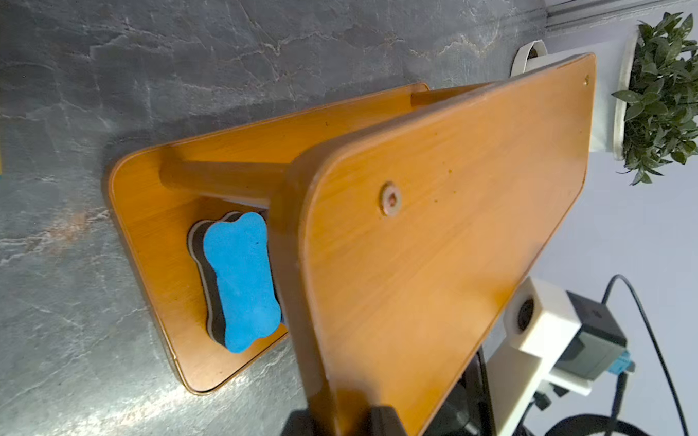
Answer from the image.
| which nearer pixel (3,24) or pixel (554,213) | pixel (3,24) |
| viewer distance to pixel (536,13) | 603 mm |
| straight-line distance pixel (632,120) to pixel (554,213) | 354 mm |
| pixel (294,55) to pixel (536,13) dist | 550 mm |
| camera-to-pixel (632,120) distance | 460 mm |
